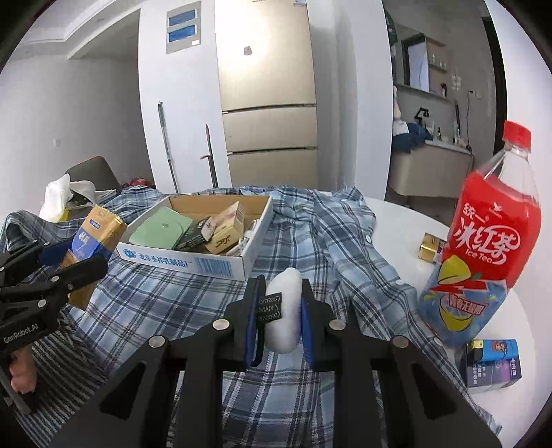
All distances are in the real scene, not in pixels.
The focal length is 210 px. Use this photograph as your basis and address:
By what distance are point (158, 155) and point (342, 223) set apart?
6.271 ft

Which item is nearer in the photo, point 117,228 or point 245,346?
point 245,346

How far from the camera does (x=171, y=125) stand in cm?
150.2

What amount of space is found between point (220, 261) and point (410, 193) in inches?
58.01

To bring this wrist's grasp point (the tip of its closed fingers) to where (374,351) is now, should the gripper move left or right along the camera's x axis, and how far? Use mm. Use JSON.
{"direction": "right", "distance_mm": 36}

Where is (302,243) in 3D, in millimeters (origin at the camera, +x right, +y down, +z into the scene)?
(41, 19, 310)

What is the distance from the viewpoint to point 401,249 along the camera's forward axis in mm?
293

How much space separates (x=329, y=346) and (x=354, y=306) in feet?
0.39

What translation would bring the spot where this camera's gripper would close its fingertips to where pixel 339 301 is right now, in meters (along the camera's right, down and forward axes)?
(0.061, 0.032, 0.060)

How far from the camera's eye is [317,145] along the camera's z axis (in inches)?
43.37

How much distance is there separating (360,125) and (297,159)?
44.4 cm

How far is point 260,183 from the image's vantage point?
1237 mm

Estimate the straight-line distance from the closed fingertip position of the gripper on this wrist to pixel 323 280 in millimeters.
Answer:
129

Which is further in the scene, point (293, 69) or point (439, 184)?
point (439, 184)

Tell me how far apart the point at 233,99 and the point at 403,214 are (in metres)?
1.03

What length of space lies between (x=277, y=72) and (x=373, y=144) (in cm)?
70.6

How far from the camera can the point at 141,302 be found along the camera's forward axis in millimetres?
225

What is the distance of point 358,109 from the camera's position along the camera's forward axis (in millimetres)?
1029

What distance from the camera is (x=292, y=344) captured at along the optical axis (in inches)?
3.47

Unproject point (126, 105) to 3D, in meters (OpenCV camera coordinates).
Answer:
(-2.342, -1.960, 2.277)

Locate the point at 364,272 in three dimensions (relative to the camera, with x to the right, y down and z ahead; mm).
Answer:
(94, 44, 206)

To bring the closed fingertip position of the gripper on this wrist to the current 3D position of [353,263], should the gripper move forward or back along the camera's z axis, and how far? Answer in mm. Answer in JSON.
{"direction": "forward", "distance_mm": 93}

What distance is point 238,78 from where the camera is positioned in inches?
36.04

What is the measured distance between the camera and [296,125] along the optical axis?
3.438ft

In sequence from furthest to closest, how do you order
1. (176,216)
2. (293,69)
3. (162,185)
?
(162,185) > (293,69) > (176,216)

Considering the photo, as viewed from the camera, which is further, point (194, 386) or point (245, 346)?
point (245, 346)

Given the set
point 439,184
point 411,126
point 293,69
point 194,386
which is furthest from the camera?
point 439,184
